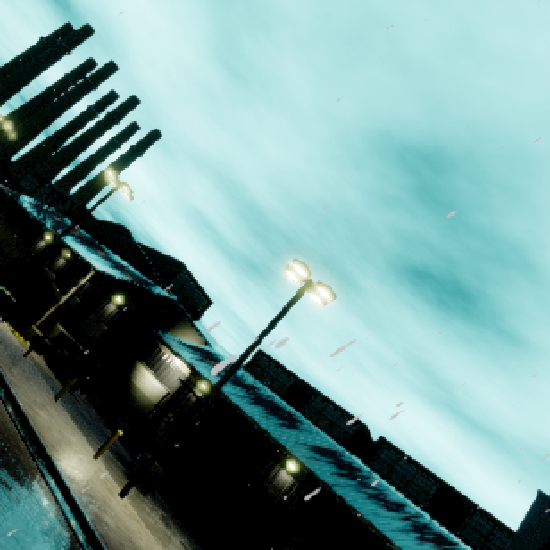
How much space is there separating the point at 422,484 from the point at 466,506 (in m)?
2.61

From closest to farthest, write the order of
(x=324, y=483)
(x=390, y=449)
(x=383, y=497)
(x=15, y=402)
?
(x=15, y=402), (x=324, y=483), (x=383, y=497), (x=390, y=449)

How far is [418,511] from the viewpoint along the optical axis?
31.5 meters

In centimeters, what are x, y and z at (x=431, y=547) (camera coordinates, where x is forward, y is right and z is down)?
(2726, 655, 1112)

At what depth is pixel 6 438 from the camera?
15052 millimetres

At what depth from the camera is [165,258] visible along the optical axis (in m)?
44.1

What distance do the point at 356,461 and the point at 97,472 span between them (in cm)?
1794

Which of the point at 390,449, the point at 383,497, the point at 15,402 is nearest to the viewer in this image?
the point at 15,402

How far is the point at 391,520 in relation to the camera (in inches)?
1096

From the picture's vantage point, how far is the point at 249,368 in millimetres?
45568

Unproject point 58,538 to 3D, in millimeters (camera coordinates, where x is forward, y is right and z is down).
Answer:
(12680, -4471, 5171)

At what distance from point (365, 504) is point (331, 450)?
19.4ft

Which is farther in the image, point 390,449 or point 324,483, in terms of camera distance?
point 390,449

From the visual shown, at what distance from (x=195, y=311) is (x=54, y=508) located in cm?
3167

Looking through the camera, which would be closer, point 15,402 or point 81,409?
point 15,402

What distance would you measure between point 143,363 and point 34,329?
8.68 meters

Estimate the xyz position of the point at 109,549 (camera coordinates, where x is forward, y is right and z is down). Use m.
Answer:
(14.20, -3.80, 5.98)

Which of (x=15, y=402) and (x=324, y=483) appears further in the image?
(x=324, y=483)

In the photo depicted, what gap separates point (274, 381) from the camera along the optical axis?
44.1 meters

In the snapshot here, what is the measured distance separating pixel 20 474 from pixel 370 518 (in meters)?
16.9

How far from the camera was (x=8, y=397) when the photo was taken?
18.3 metres

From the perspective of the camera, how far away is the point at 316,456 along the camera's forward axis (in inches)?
1228

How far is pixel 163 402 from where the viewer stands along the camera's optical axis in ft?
139
